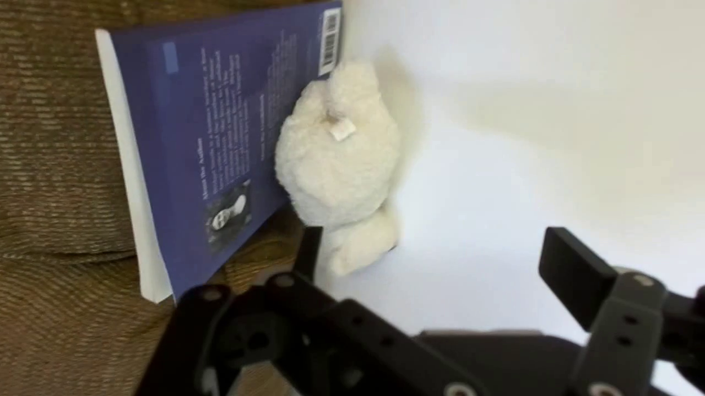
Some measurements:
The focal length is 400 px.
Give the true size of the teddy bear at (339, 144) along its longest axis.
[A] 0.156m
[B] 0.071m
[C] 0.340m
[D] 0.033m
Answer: A
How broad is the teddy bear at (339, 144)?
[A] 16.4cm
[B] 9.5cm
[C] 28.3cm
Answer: B
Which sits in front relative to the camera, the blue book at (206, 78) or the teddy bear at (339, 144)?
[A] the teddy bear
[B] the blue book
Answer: B
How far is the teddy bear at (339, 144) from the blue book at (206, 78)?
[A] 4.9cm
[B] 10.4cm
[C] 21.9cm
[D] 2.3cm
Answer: B
